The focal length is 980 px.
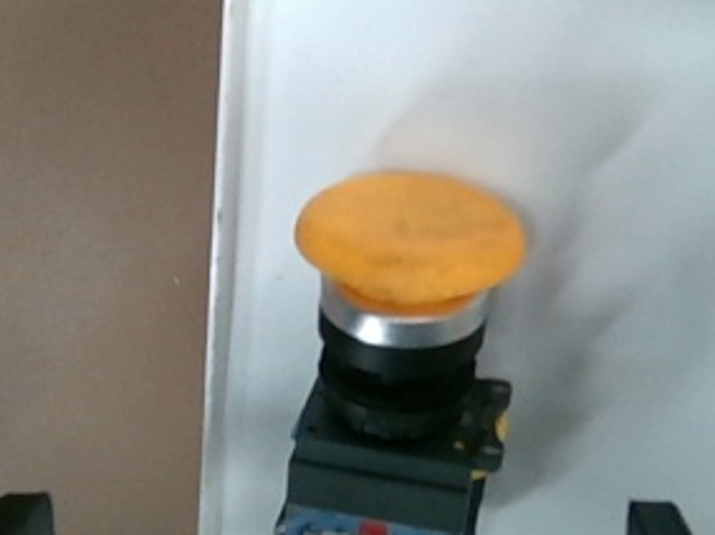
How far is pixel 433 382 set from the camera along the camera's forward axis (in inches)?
7.19

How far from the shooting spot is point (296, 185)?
197mm

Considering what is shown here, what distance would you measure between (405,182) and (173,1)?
247 millimetres

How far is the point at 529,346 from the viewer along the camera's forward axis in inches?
8.05

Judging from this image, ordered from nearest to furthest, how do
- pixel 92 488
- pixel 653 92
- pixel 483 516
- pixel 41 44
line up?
pixel 653 92 < pixel 483 516 < pixel 41 44 < pixel 92 488

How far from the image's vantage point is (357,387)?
18.4cm

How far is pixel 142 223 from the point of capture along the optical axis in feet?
1.469

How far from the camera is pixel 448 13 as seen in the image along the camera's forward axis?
0.575ft

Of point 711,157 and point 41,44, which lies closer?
point 711,157

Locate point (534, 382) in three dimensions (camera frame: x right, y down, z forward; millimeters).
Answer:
(38, 24, 208)

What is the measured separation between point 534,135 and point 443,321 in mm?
40

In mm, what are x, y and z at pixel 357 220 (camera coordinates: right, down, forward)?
(0, -9, 178)

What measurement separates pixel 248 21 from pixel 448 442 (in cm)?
8.8

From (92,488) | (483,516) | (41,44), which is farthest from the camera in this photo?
(92,488)

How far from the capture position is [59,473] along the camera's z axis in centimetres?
52.3

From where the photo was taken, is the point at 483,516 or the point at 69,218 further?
the point at 69,218

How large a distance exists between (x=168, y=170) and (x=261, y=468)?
0.230 meters

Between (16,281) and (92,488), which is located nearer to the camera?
(16,281)

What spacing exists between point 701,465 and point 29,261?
1.139 feet

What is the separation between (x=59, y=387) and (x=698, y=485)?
36.1 centimetres

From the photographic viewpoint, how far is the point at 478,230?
17.8cm

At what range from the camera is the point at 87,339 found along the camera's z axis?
48.2cm

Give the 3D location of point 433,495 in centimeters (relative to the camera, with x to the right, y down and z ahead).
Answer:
(1.4, 4.2, 18.6)
